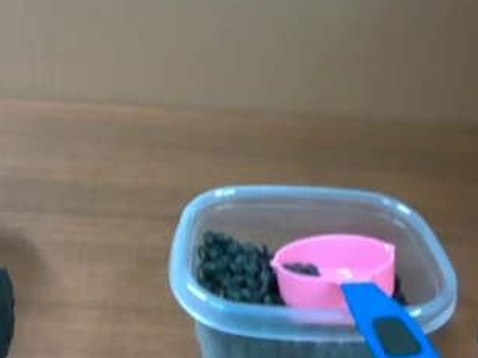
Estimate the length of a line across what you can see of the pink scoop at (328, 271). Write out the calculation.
Physical size ~ 7.0 cm
Opposite edges: (275, 271), (394, 271)
Size in pixels = 394 - 275 = 119 px
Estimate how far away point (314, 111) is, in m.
0.651
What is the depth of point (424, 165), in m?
0.550
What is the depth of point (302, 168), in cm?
52.3
